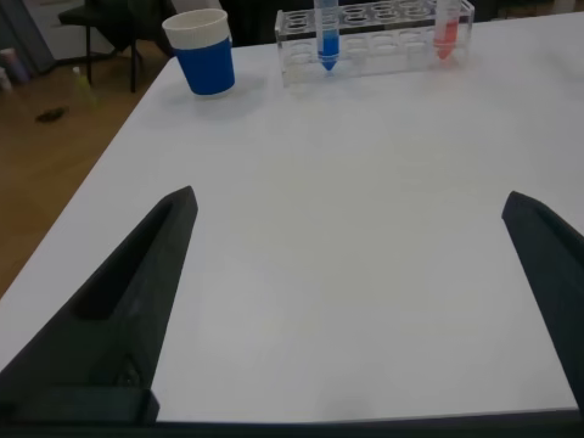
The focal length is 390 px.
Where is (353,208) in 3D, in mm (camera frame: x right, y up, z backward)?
(52, 9, -328)

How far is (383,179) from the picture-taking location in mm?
350

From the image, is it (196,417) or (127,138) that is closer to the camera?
(196,417)

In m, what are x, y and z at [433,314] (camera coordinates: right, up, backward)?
(0.091, -0.061, -0.246)

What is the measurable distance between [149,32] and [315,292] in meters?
2.500

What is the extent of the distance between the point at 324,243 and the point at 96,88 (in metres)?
2.645

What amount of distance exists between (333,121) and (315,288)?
0.227 metres

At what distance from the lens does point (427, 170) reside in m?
0.350

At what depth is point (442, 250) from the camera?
0.283m

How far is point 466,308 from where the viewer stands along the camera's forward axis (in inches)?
9.67

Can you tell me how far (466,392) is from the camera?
0.209 meters

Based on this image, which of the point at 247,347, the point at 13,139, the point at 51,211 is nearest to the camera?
the point at 247,347

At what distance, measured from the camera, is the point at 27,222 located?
62.07 inches

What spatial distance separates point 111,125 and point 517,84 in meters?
2.065

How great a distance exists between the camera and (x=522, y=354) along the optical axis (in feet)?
0.718

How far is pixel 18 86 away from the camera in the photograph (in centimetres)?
267.1

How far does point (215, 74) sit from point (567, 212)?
1.321 feet

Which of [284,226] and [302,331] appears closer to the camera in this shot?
[302,331]

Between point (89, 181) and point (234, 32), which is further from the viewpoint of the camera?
point (234, 32)

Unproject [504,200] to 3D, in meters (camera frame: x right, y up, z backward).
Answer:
(0.174, 0.015, -0.310)

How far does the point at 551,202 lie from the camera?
301mm

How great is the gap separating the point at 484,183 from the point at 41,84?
306.7 cm

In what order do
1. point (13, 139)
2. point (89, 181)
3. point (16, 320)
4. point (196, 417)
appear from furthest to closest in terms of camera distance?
point (13, 139) → point (89, 181) → point (16, 320) → point (196, 417)
